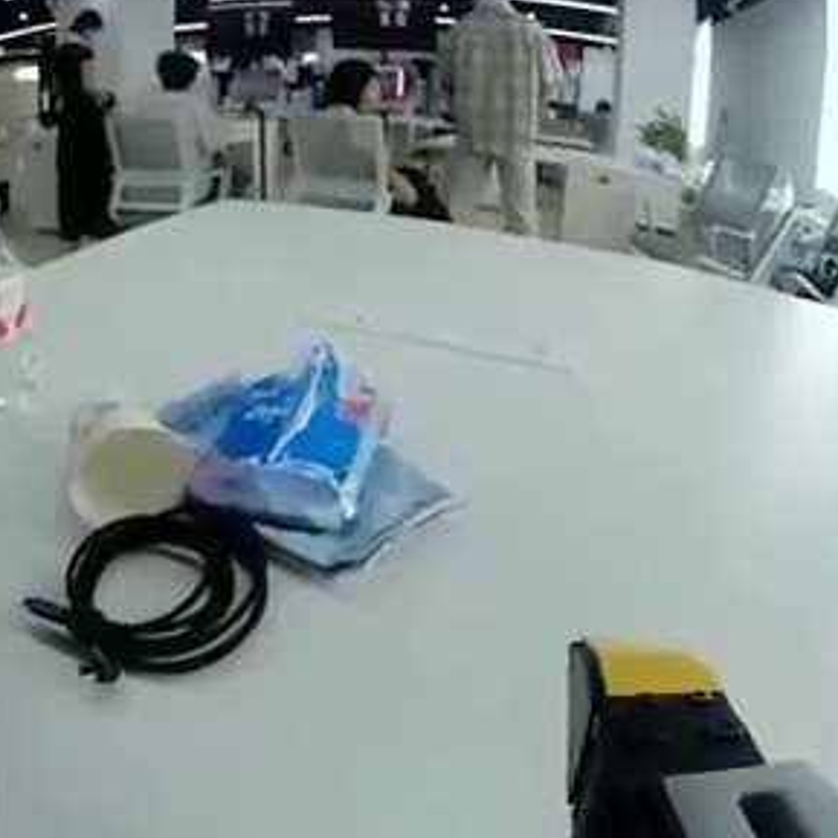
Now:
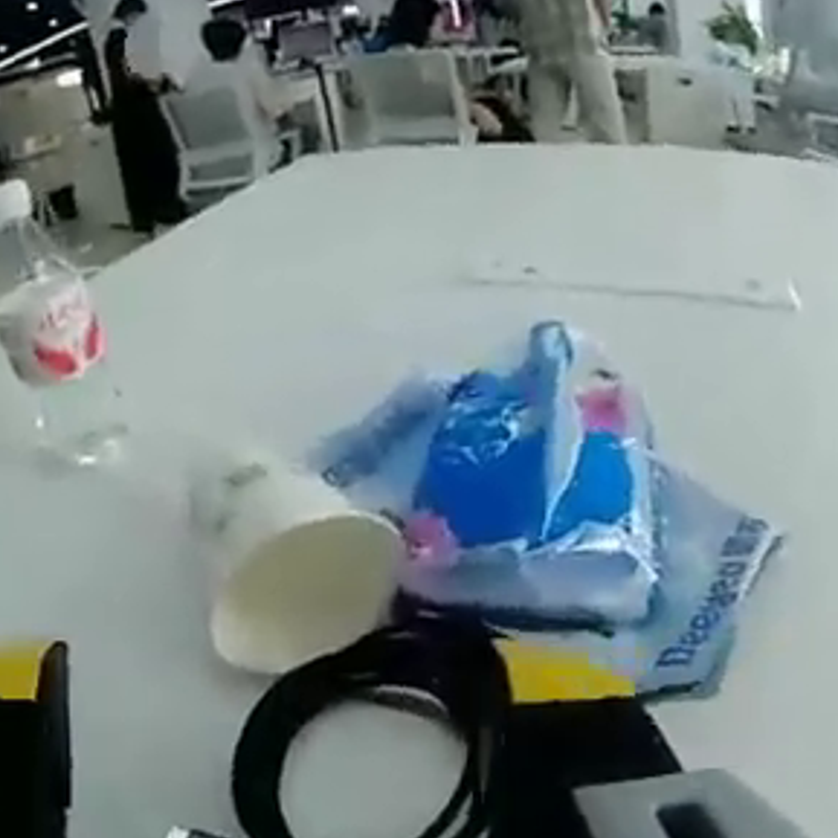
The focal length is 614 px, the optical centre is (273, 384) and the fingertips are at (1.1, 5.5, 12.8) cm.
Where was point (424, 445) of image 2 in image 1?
[227, 416]
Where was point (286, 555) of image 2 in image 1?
[120, 448]
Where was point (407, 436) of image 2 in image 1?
[219, 411]
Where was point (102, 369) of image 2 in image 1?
[25, 340]
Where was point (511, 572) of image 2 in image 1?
[255, 485]
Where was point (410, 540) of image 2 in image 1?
[199, 459]
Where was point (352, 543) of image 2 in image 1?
[161, 449]
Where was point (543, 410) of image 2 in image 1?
[301, 396]
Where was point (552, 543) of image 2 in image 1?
[276, 464]
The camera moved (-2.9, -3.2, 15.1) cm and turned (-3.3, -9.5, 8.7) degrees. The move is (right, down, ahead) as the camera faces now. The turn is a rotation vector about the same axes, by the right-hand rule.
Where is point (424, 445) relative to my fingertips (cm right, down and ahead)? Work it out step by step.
Same point in image 1: (227, 416)
Lens distortion: small
Corrected for the turn = (227, 416) rotated by (3.3, 9.5, -8.7) degrees = (331, 380)
Shift in x = 331 - 424 = -93 px
Pixels from centre = 331 - 273 = 58 px
Depth = (focal length * move right - pixels from centre * move ahead) / shift = (614 * (-2.9) - 58 * 15.1) / (-93) = (-1780.6 - 875.8) / (-93) = -2656.4 / (-93) = 28.6 cm
Right of the camera: about 7.2 cm
Down from the camera: about 2.9 cm
From the fingertips = (right, down, depth) - fingertips = (7.2, 2.9, 28.6) - (1.1, 5.5, 12.8) = (6.1, -2.6, 15.8) cm
Between the fingers? no
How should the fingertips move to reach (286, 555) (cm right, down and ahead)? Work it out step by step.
Same point in image 1: (120, 448)
Lens distortion: small
Corrected for the turn = (120, 448) rotated by (3.3, 9.5, -8.7) degrees = (233, 425)
Shift in y = 425 - 555 = -130 px
Pixels from centre = 425 - 384 = 41 px
Depth = (focal length * move down - pixels from centre * move ahead) / shift = (614 * (-3.2) - 41 * 15.1) / (-130) = (-1964.8 - 619.1) / (-130) = -2583.9 / (-130) = 19.9 cm
Right of the camera = (x - centre x) * depth / focal length = (286 - 273) * 19.9 / 614 = 0.4 cm
Down from the camera = (y - centre y) * depth / focal length = (555 - 384) * 19.9 / 614 = 5.5 cm
From the fingertips = (right, down, depth) - fingertips = (0.4, 5.5, 19.9) - (1.1, 5.5, 12.8) = (-0.7, 0.0, 7.1) cm
Between the fingers? no
